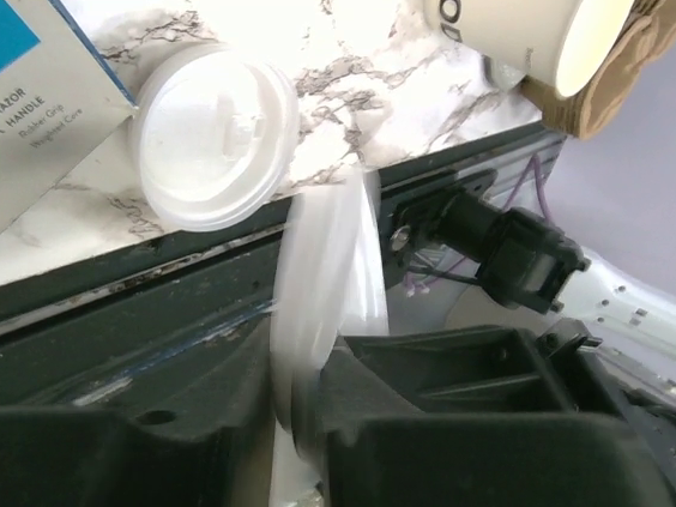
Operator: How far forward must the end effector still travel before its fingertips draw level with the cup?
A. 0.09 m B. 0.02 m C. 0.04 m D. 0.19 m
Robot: D
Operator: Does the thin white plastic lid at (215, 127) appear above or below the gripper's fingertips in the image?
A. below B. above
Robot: B
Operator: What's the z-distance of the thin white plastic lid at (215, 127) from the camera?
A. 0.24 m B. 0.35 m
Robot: A
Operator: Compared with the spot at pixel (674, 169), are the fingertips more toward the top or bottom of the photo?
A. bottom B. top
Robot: A
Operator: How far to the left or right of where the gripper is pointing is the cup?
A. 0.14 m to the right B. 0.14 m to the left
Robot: A
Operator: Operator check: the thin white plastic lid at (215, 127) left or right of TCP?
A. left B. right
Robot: A
